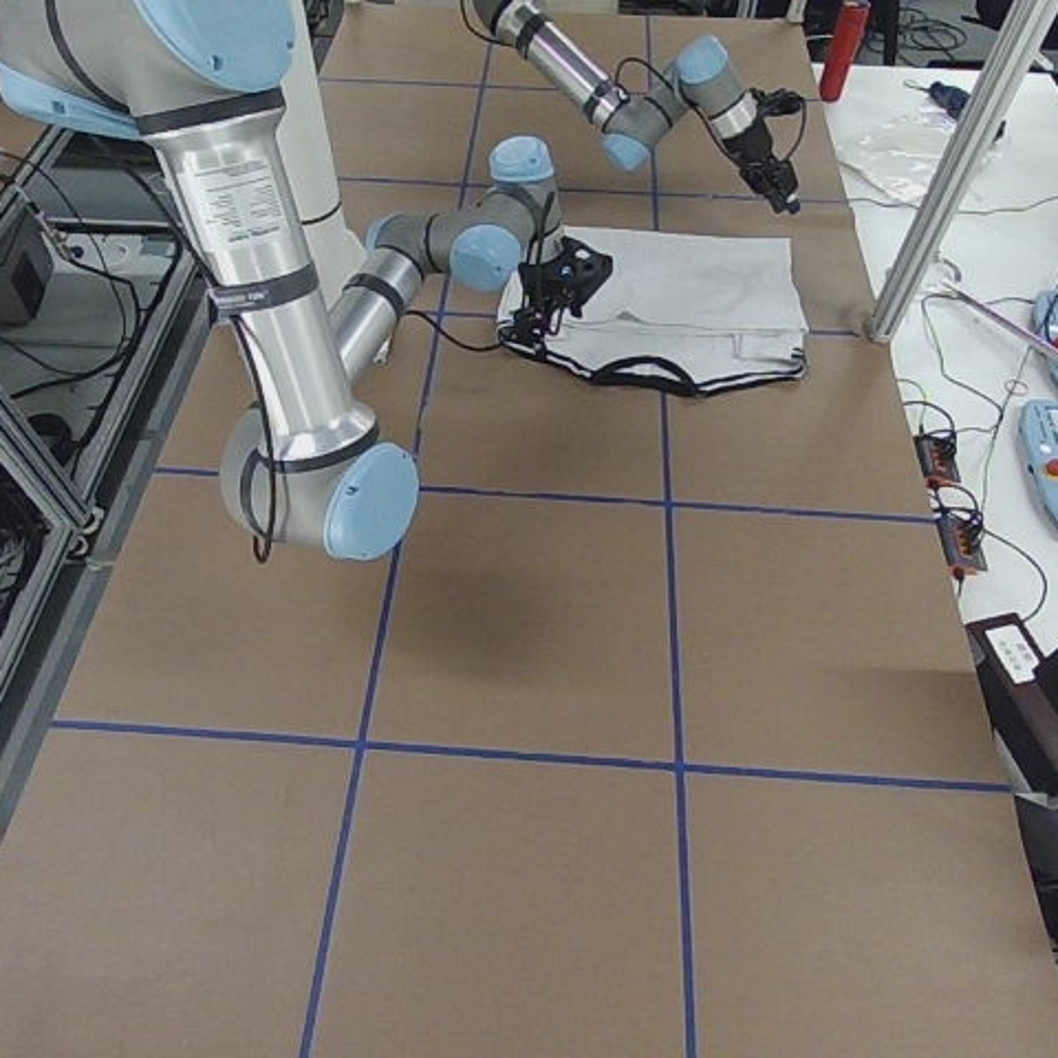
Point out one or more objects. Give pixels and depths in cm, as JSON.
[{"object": "clear plastic sheet", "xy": [902, 148], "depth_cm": 197.0}, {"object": "red cylinder bottle", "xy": [849, 31], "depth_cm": 197.0}, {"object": "aluminium frame post", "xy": [1023, 36], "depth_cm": 101.4}]
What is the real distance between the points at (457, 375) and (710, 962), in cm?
93.6
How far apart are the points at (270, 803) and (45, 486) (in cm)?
138.7
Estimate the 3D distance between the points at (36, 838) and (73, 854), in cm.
5.3
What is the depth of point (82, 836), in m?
0.957
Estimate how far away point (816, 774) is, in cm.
100.2
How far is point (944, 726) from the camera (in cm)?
103.5
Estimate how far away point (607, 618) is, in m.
1.124
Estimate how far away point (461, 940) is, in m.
0.897
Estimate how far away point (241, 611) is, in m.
1.130
